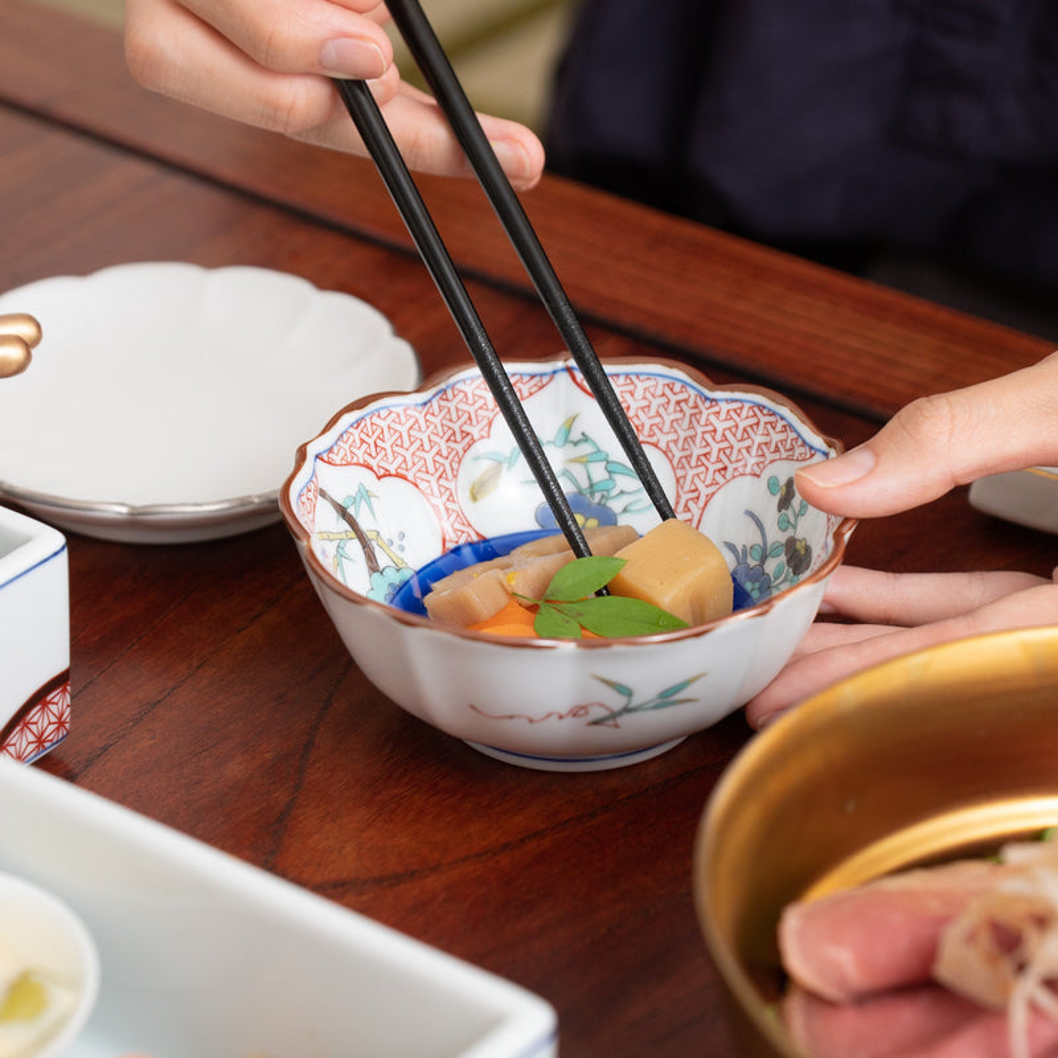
more remote of the black chopstick located at (458,299) and the pale meat slice located at (877,929): black chopstick
the bowl foot located at (575,762) depth estimate (millimeters): 453
distance camera to the white ceramic dish located at (491,492) (millimeters): 519
the white ceramic dish located at (491,492) est. width (millimeters): 126
the bowl foot located at (575,762) length (millimeters): 46
